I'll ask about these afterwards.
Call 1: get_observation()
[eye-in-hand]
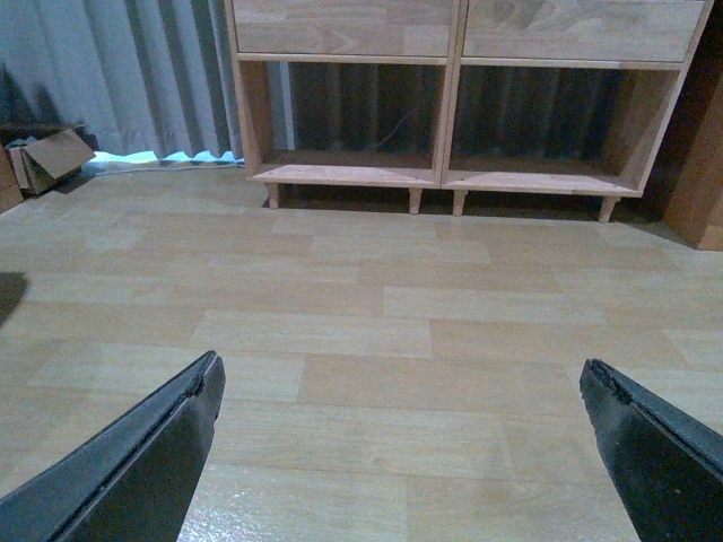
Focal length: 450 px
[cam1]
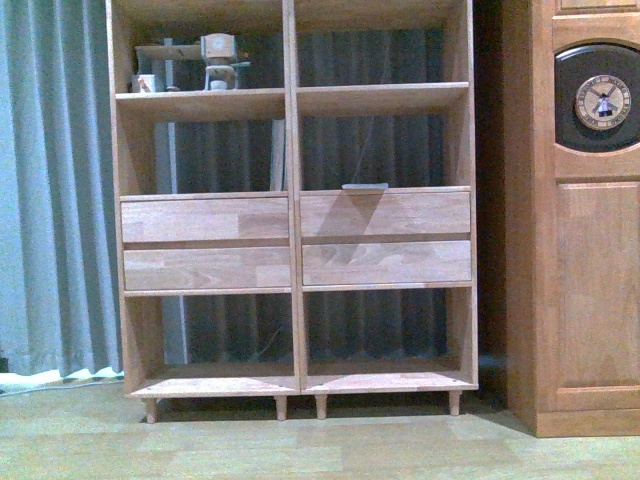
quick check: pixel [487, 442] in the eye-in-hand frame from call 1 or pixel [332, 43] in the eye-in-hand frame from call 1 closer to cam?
Pixel [487, 442] in the eye-in-hand frame from call 1 sits closer.
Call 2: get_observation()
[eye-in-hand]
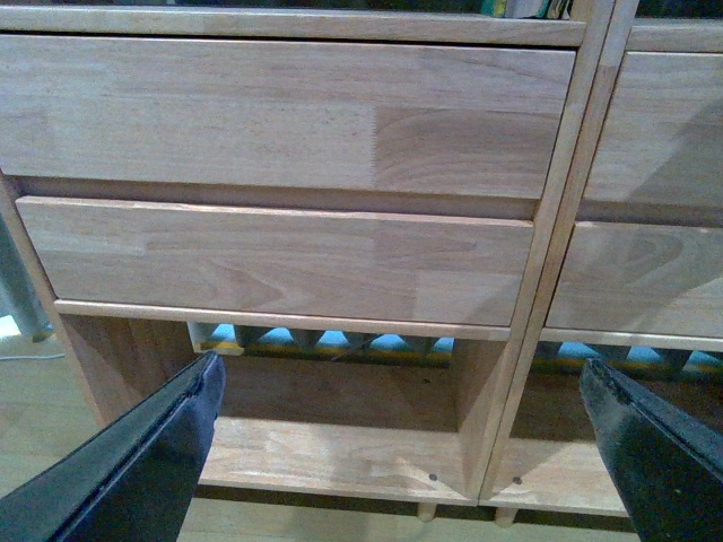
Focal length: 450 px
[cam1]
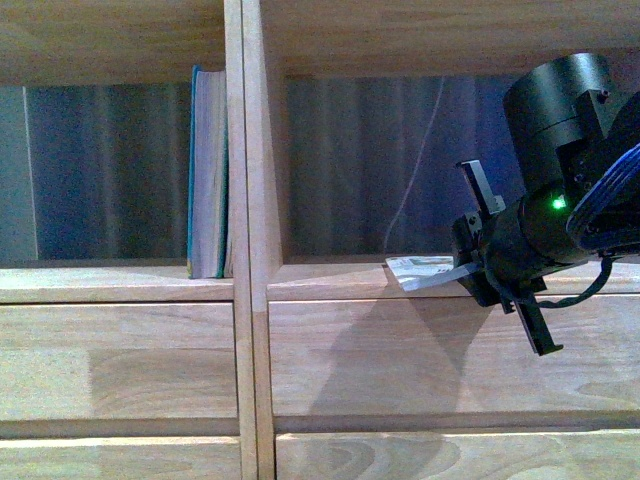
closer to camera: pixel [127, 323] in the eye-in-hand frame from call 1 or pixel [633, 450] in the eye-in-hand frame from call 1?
Pixel [633, 450] in the eye-in-hand frame from call 1 is the nearer one.
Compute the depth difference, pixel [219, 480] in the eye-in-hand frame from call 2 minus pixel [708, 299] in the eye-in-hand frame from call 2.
Around 24.3 cm deeper.
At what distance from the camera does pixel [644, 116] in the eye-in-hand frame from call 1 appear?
135.6 cm from the camera.
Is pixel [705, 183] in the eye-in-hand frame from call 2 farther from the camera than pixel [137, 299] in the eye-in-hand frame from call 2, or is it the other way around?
That would be pixel [137, 299] in the eye-in-hand frame from call 2.
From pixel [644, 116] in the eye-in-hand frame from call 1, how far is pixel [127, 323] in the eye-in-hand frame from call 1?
Approximately 152.7 cm.
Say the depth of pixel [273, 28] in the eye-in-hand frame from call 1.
It's 116.0 cm away.
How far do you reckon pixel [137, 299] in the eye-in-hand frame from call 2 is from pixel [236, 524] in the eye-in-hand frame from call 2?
Just about 46.1 cm.
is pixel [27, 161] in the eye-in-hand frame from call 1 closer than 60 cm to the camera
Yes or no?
No.
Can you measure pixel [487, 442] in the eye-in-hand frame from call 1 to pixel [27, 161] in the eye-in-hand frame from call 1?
I get 162.7 cm.
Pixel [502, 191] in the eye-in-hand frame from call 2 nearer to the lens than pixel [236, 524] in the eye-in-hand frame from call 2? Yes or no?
Yes.
